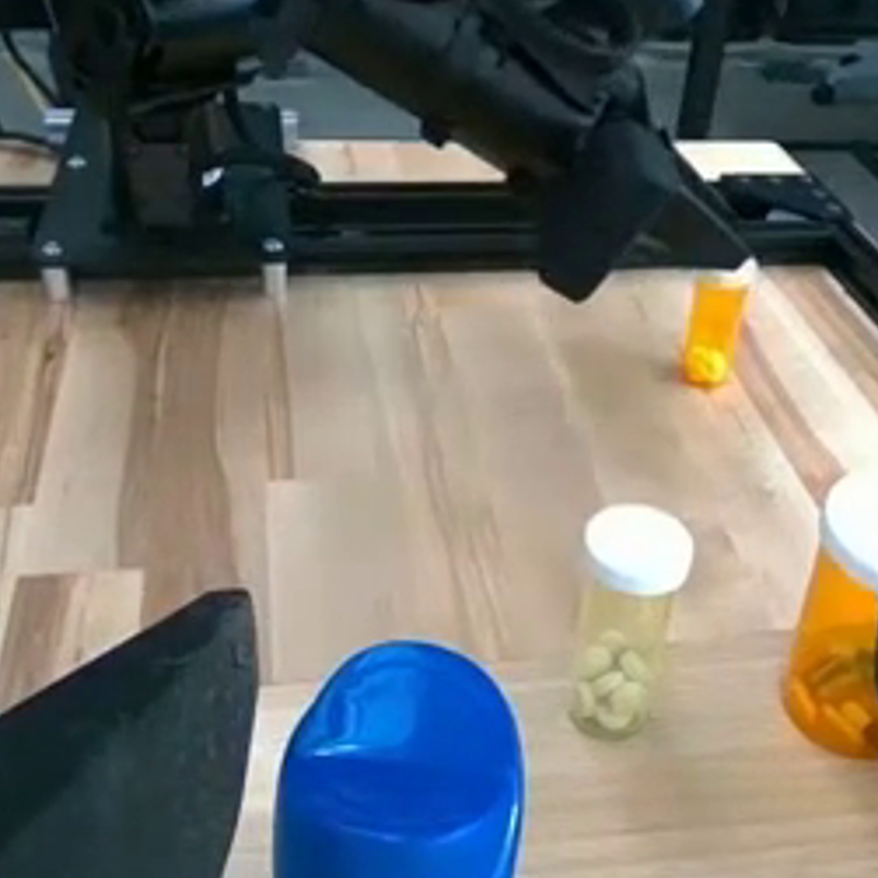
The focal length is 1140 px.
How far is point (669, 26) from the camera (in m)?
0.457
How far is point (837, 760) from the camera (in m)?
0.303
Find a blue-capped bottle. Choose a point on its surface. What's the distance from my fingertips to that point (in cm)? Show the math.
Where the fingertips would meet: pixel (588, 632), depth ~ 10.9 cm
Blue-capped bottle: pixel (404, 823), depth ~ 17.2 cm
Ahead = object depth - fingertip depth = 17.2 - 10.9 = 6.3 cm
Right of the fingertips ~ -2.2 cm
Down from the fingertips ~ 4.0 cm
Straight-line distance = sqrt(ahead**2 + right**2 + down**2) = sqrt(6.3**2 + (-2.2)**2 + 4.0**2) = 7.8 cm
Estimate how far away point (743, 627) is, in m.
0.406
